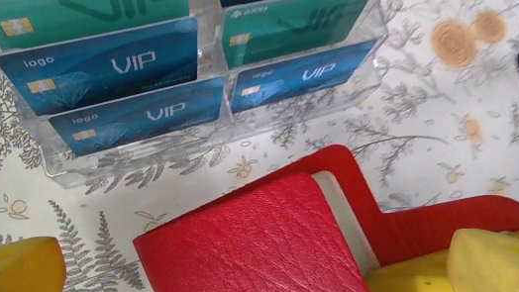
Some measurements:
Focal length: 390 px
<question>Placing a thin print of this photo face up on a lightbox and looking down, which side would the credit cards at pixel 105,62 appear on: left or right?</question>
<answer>left</answer>
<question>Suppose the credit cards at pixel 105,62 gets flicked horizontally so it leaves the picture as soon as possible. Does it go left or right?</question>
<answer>left</answer>
